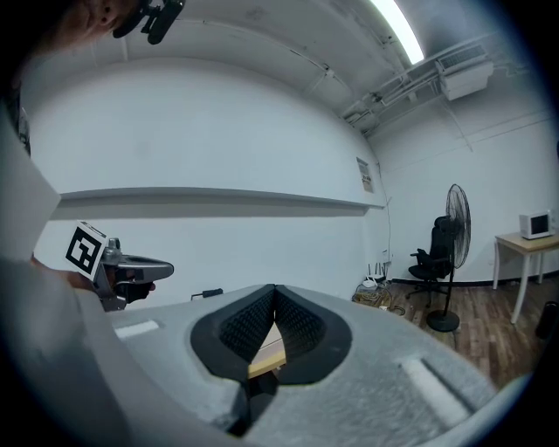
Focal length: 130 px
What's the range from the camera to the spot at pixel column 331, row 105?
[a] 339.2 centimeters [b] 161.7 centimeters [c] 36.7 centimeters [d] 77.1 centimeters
b
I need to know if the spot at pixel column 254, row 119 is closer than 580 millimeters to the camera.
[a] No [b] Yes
a
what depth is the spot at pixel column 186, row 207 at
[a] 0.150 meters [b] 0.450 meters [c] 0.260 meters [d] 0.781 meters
d
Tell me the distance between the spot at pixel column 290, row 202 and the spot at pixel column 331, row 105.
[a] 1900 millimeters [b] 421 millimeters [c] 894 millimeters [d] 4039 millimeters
a
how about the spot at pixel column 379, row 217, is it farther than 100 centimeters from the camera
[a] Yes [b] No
a
